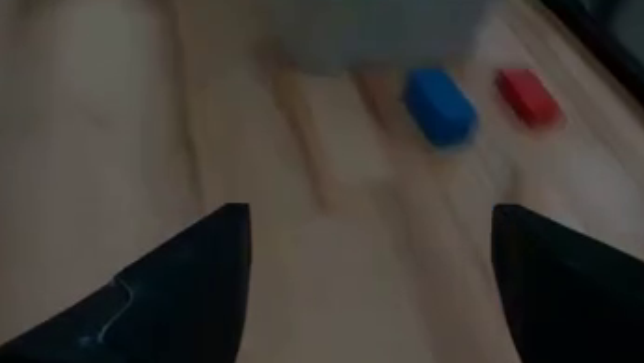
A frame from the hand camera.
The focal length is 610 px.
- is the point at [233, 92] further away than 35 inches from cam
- no
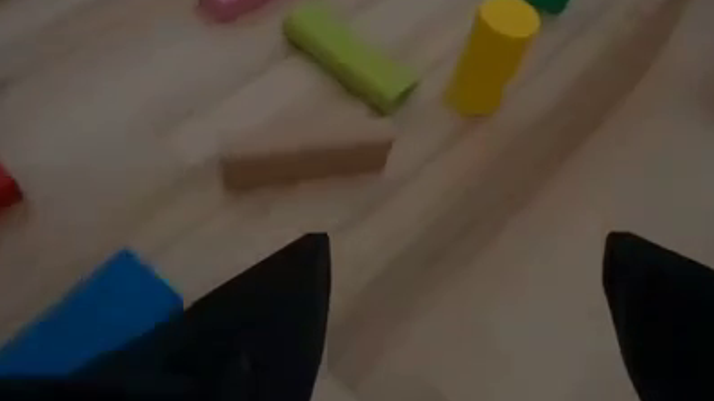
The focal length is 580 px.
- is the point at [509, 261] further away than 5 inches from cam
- yes
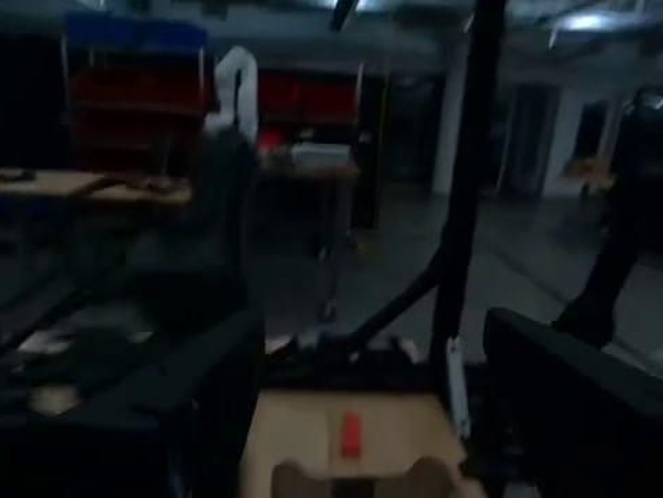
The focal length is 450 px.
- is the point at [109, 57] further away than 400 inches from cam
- no
